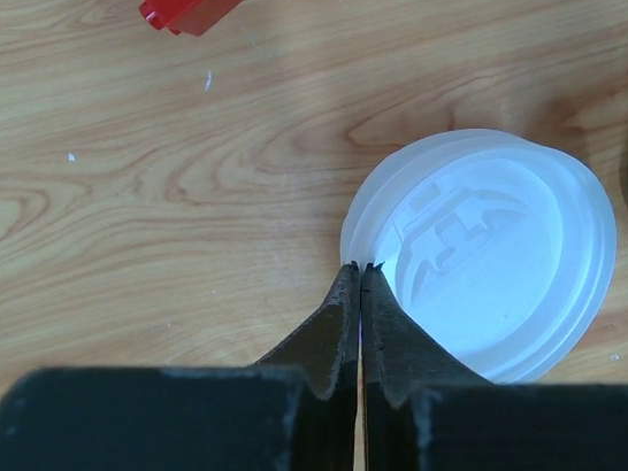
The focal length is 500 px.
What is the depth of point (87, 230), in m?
0.205
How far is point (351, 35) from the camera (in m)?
0.186
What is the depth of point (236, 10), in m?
0.184
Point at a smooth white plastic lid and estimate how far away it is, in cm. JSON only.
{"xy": [481, 218], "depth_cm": 17.1}
